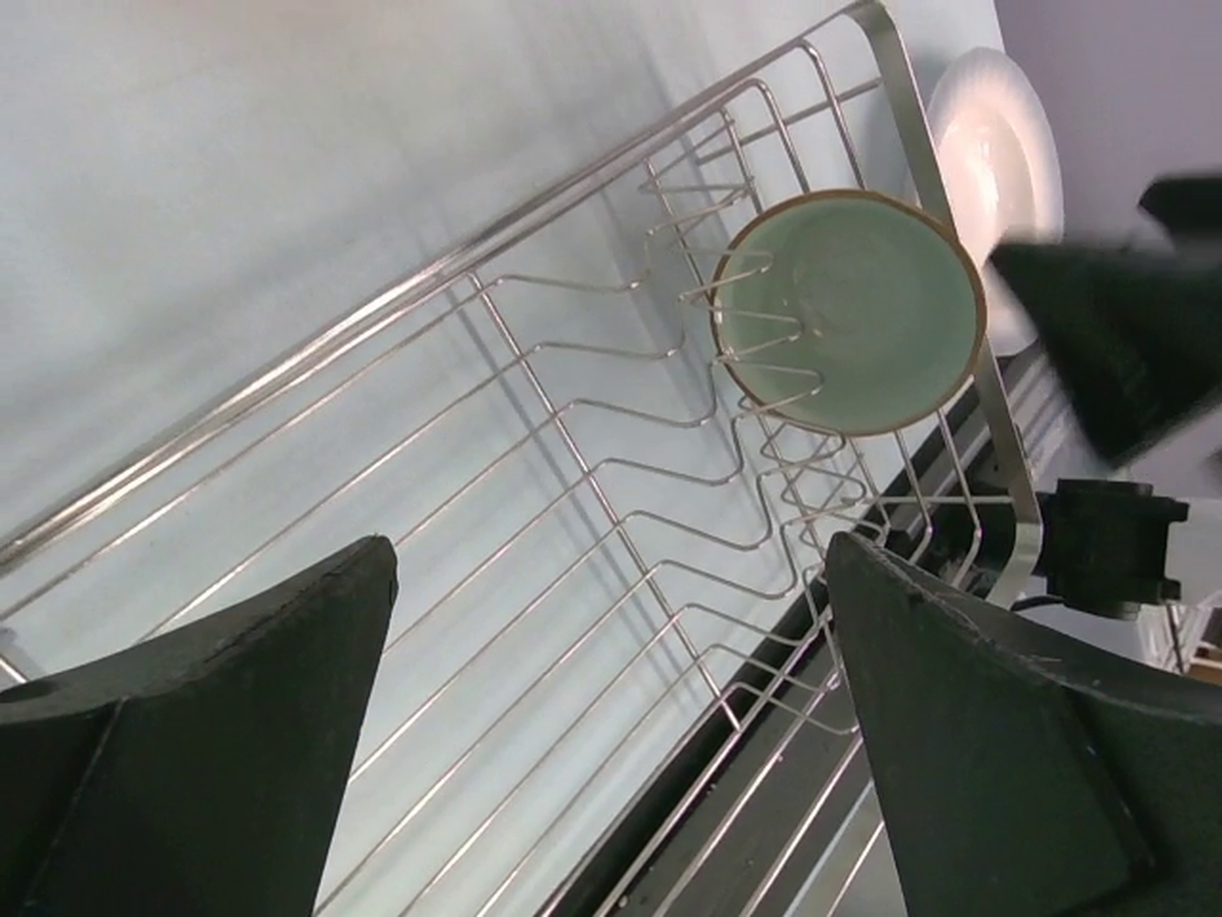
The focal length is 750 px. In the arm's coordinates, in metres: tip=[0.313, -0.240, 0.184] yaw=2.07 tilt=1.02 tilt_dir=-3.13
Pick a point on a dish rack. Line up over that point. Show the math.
Dish rack: pixel (608, 526)
Spot straight below the gripper: (346, 493)
Offset right in the image: about 0.128 m
Offset up in the image: about -0.023 m
Image right, in the arm's axes = (cos(yaw), sin(yaw)) = (cos(2.07), sin(2.07)) = (-0.479, 0.878)
Image up, in the arm's axes = (-sin(yaw), cos(yaw)) = (-0.878, -0.479)
Move = offset right * image right + offset up * image up = 0.128 * (-0.479, 0.878) + (-0.023) * (-0.878, -0.479) = (-0.041, 0.123) m
Goal = tip + move = (0.313, -0.240) + (-0.041, 0.123) = (0.272, -0.117) m
Length of the move = sqrt((-0.041)^2 + 0.123^2) = 0.130 m
Lined up before the move (within 0.02 m)? 0.130 >= 0.02, so no
